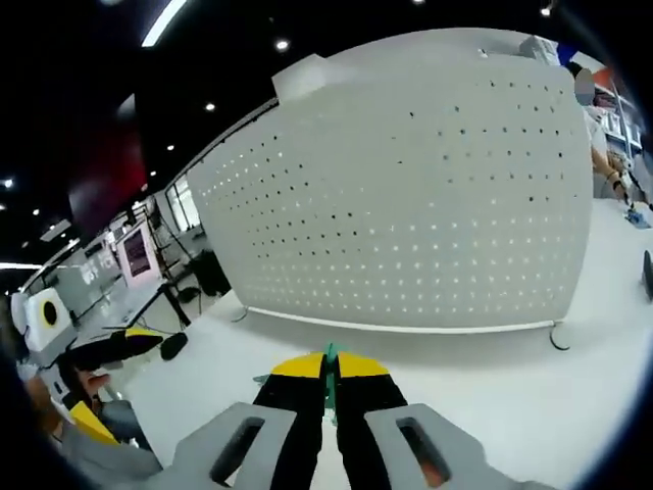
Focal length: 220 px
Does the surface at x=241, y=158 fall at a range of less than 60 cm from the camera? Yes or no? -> Yes.
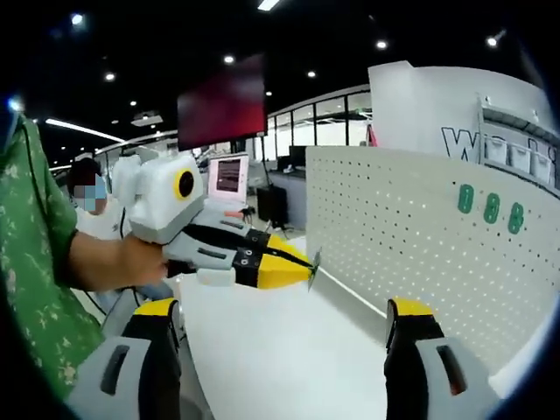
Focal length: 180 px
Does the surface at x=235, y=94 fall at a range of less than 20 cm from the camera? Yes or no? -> No.
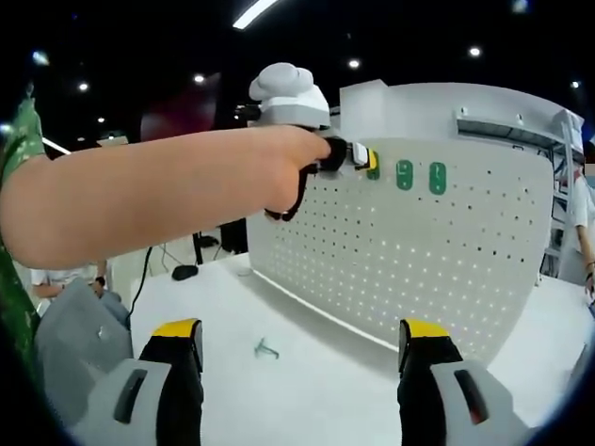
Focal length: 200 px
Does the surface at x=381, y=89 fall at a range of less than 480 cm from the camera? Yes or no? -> Yes.
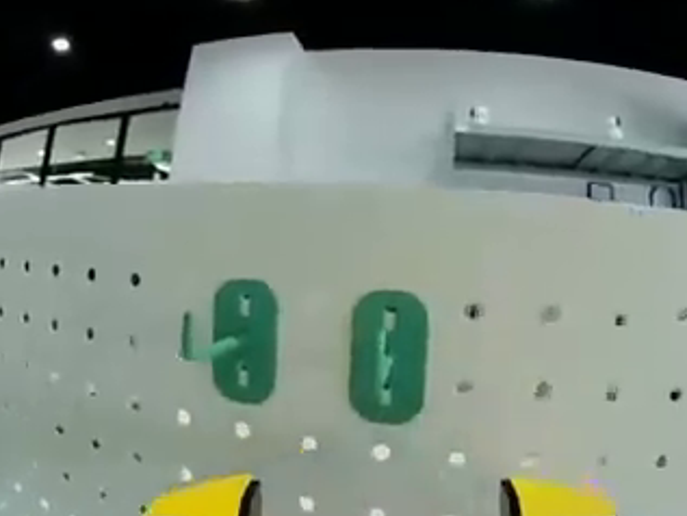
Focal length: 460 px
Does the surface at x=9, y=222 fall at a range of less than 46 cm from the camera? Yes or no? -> Yes.
